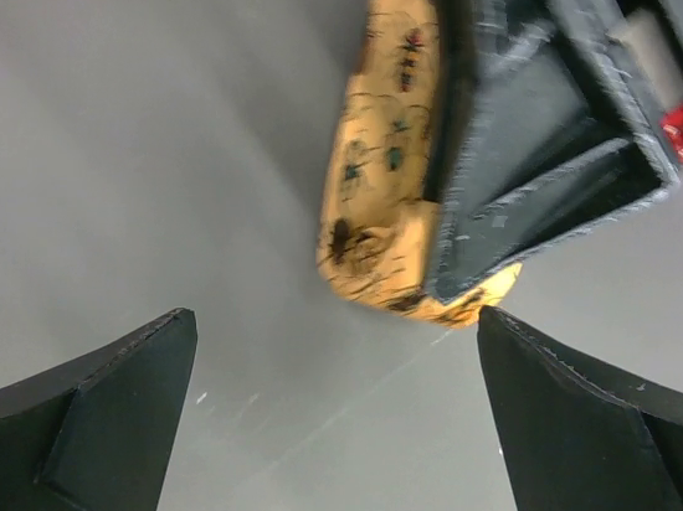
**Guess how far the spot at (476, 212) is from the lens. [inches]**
roughly 6.0in

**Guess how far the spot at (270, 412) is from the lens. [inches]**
roughly 8.1in

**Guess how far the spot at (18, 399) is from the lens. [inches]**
roughly 3.1in

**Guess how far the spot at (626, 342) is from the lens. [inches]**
roughly 9.7in

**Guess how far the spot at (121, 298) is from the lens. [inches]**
roughly 7.6in

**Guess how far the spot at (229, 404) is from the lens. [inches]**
roughly 8.0in

